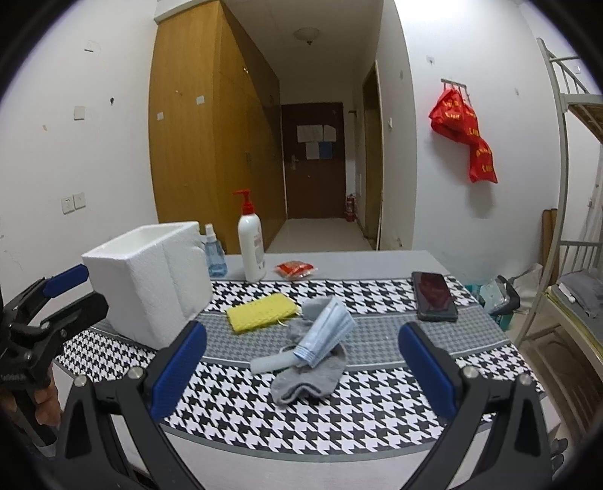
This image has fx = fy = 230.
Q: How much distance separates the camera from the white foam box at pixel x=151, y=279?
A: 0.274 m
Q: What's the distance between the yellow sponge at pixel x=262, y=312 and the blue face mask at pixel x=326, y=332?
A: 0.142 m
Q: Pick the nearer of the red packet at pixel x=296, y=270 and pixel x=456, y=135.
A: the red packet at pixel x=296, y=270
